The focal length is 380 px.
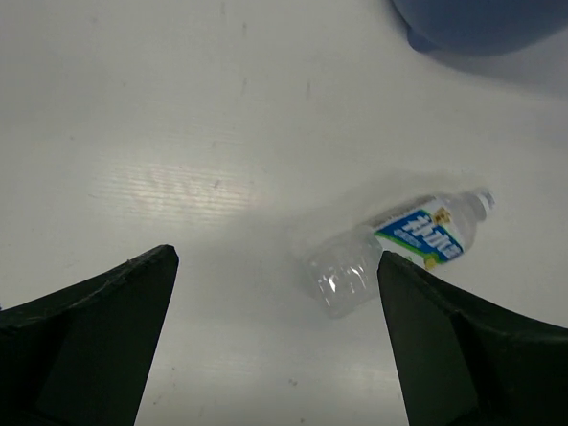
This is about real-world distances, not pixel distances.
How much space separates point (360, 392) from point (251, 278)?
164 millimetres

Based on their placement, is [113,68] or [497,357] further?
[113,68]

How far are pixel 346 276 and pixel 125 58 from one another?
0.289m

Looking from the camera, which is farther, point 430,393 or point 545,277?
point 545,277

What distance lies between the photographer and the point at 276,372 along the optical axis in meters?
0.374

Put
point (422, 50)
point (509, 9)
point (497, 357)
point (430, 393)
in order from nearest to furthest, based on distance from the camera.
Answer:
point (497, 357) → point (430, 393) → point (509, 9) → point (422, 50)

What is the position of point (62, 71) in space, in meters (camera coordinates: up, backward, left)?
(0.133, -0.352, 0.207)

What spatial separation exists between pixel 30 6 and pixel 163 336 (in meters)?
0.333

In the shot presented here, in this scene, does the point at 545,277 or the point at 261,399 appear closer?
the point at 261,399

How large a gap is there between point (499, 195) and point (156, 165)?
14.17 inches

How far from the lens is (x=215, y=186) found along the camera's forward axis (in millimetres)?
368

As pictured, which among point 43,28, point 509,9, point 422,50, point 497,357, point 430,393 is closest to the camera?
point 497,357

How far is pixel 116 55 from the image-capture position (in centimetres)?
35.8

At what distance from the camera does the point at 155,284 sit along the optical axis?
132 millimetres

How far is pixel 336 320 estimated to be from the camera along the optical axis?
382 mm

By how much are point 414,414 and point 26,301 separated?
0.367m

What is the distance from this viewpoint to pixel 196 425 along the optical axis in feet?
1.197

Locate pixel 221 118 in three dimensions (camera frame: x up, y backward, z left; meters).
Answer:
(0.093, -0.369, 0.061)

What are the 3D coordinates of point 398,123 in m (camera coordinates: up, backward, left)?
(0.093, -0.389, -0.120)

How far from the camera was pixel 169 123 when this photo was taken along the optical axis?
363 millimetres

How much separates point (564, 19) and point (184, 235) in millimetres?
369

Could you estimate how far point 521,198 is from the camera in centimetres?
40.6

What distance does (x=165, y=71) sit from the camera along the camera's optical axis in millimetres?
363
